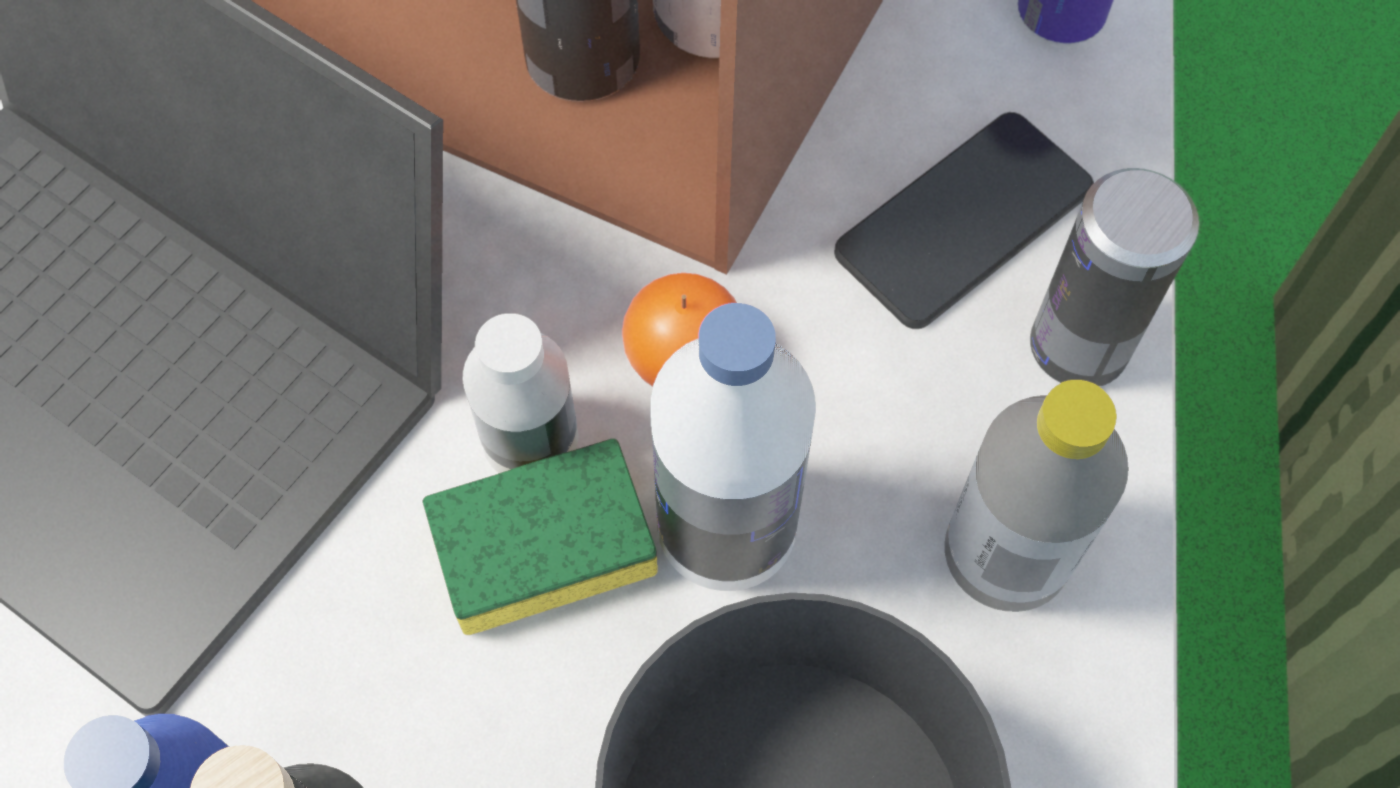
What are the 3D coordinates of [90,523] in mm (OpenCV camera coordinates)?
(-301, 64, 782)

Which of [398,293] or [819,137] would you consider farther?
[819,137]

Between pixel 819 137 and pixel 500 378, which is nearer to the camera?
pixel 500 378

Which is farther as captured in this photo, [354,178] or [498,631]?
[498,631]

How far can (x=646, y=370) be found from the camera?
0.794 metres

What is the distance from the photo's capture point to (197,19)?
713 millimetres

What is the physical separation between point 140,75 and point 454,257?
184 millimetres

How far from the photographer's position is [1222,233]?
69.58 inches

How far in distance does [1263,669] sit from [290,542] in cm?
109.6

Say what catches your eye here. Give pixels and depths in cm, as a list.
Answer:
- laptop (196, 317): 83.2 cm
- phone (962, 219): 86.5 cm

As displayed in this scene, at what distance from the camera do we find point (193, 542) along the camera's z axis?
0.778m

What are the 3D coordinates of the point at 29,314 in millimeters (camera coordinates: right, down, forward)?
(-352, -42, 832)

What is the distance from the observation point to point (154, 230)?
2.804 feet

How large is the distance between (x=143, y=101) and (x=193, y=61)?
6.8 cm

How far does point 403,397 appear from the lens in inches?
32.01

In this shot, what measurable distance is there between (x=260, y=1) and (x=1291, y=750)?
115.8 centimetres

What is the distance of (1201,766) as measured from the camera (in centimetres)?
151.0

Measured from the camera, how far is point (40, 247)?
85.0 centimetres
